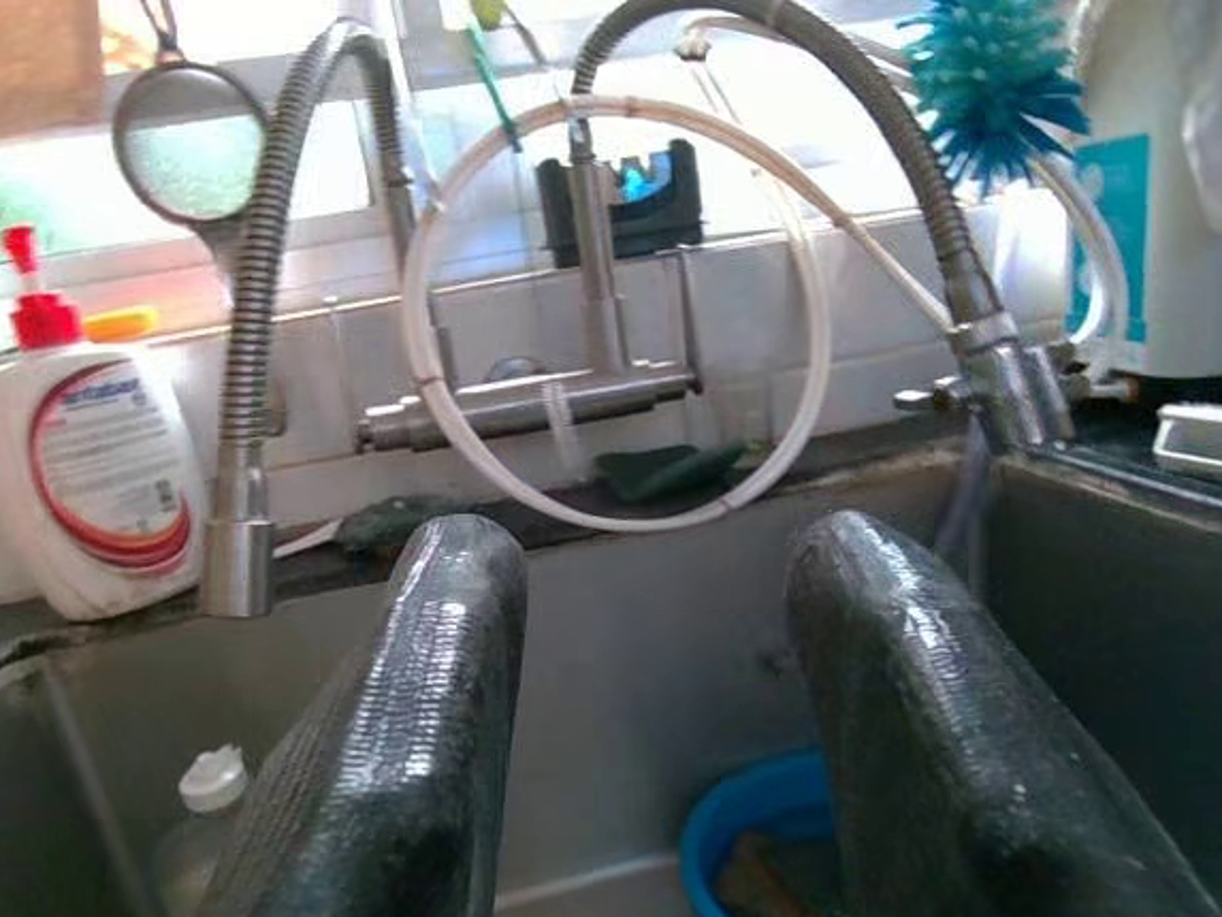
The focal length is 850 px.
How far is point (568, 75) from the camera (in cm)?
41.8
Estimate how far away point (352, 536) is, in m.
0.451
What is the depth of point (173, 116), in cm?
43.2
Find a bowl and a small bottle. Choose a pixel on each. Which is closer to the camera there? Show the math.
Bowl: pixel (775, 798), depth ≈ 48.8 cm
Small bottle: pixel (216, 779), depth ≈ 39.3 cm
Comparison: 39.3 < 48.8
Closer to the camera: small bottle
